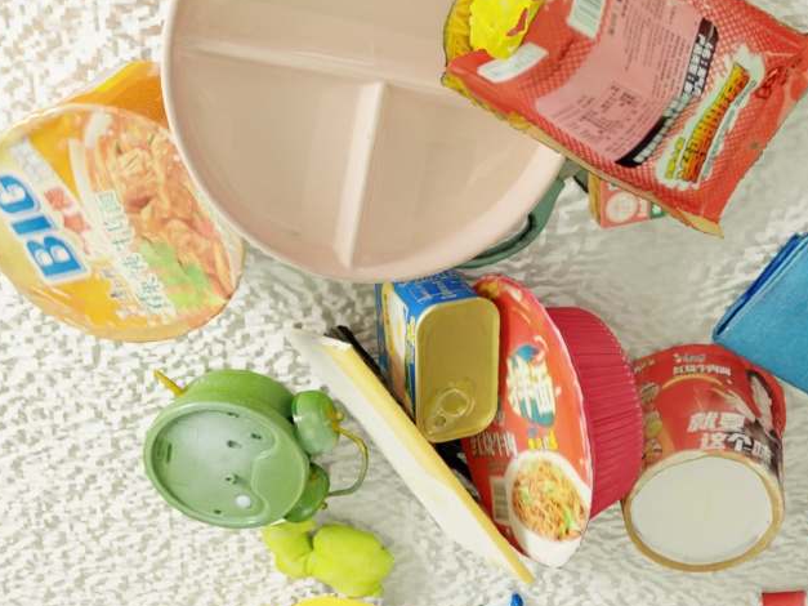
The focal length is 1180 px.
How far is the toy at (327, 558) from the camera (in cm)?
94.0
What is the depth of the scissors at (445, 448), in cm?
87.4
